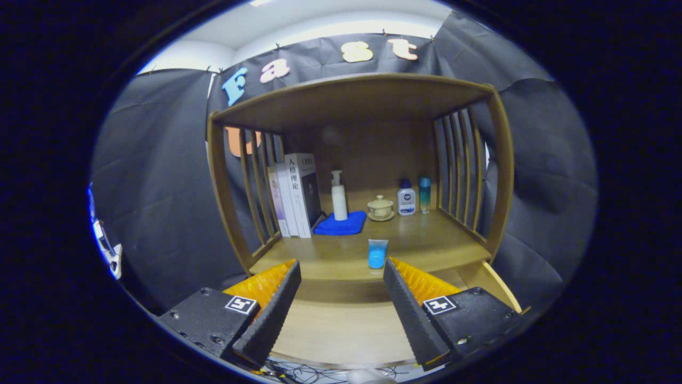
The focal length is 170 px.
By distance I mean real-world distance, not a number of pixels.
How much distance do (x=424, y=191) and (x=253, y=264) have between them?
55.7cm

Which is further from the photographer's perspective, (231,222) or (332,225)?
(332,225)

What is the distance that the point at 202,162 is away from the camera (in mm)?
848

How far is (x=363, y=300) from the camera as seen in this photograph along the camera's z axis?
325 millimetres

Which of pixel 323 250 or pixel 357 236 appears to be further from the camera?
pixel 357 236

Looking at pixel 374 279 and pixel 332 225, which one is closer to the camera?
pixel 374 279

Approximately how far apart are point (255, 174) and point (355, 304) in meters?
0.446

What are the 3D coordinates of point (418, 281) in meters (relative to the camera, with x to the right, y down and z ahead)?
(0.051, 0.070, 0.098)

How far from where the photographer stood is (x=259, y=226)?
1.294 feet

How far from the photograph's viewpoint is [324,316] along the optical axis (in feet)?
0.905

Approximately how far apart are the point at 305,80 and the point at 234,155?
72.1 cm

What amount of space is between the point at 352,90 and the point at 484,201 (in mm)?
932

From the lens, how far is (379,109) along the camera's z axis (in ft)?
1.252

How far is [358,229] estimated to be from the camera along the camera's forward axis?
469 mm

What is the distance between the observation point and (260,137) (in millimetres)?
418

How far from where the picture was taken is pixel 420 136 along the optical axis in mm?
516

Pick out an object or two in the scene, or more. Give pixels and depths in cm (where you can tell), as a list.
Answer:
- drawer (341,326)
- blue cup (378,253): 30.8 cm
- countertop (426,242): 35.9 cm

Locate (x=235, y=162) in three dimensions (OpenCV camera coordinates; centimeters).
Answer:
(-73.1, -24.4, 94.3)
